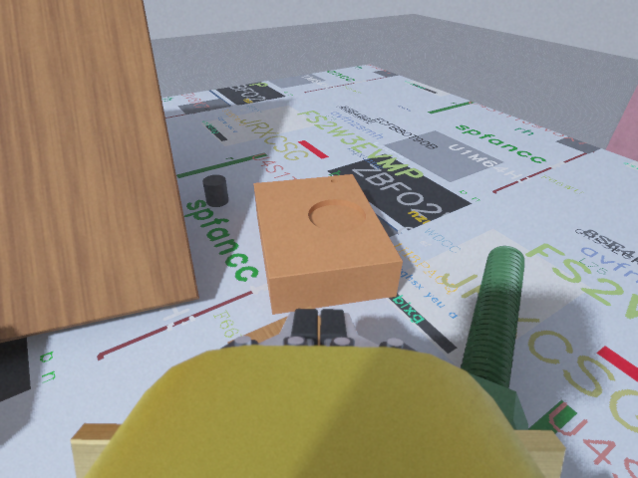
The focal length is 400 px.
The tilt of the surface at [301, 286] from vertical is 0°.
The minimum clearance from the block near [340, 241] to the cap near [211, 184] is 2.8 cm.
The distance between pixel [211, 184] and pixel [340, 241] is 11.6 cm.
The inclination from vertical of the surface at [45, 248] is 49°.
